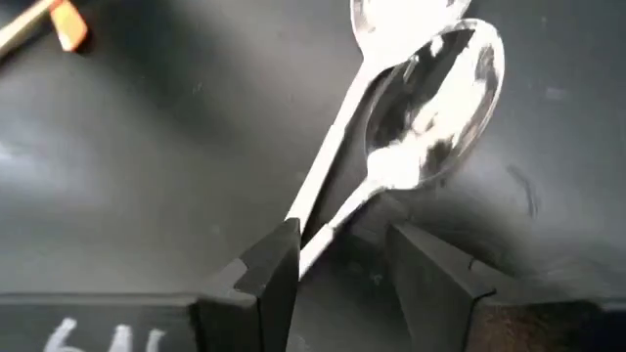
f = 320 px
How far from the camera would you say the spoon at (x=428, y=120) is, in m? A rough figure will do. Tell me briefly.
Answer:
Around 0.11 metres.
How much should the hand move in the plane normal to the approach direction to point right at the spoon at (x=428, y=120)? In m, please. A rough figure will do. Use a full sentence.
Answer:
The gripper should go 0.03 metres to the right and 0.04 metres up.
